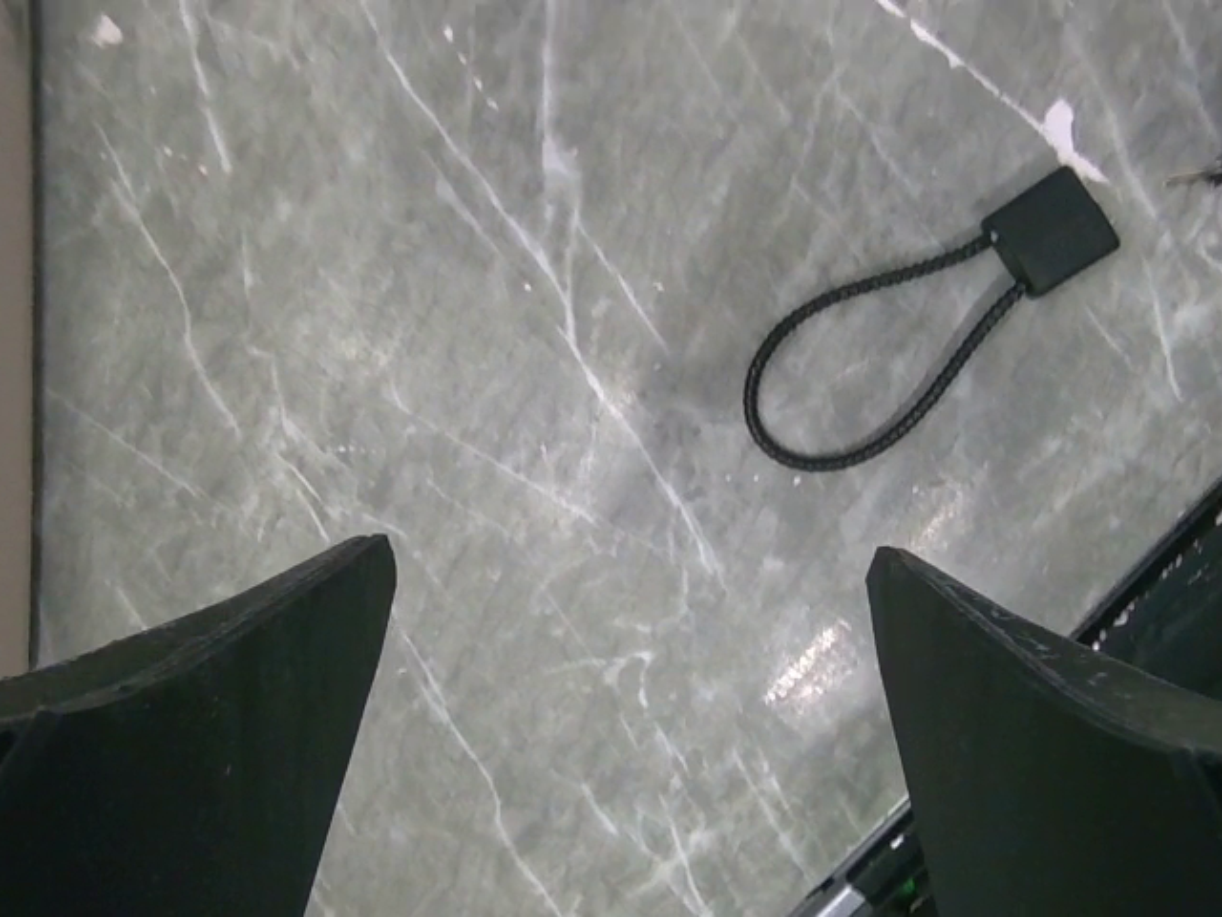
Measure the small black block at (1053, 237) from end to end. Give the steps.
Real span ≈ 3.1 cm
Edges: (1024, 194), (1076, 272)
Span in the image = sqrt((1076 - 1024)^2 + (272 - 194)^2) = 94 px
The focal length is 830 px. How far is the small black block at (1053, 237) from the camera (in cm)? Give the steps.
Distance = focal length * real span / span in the image = 830 * 3.1 / 94 = 27.4 cm
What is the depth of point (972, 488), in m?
0.309
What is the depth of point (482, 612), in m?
0.340
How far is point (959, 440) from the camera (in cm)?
30.6
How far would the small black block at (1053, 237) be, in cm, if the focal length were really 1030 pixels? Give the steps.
Distance = focal length * real span / span in the image = 1030 * 3.1 / 94 = 34.0 cm
